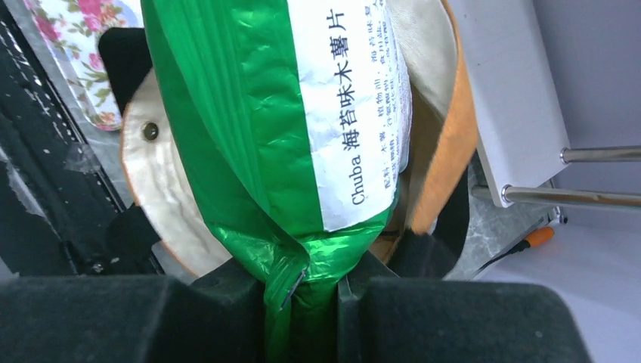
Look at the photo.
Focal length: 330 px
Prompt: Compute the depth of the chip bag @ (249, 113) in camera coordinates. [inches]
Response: about 3.1 inches

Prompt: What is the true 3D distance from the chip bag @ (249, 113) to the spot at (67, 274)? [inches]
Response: about 16.0 inches

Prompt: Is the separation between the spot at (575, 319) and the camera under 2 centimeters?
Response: nope

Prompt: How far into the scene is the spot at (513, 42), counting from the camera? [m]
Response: about 0.532 meters

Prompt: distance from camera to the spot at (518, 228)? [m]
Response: about 0.644 meters

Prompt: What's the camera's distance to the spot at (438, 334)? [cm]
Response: about 3.0 centimeters

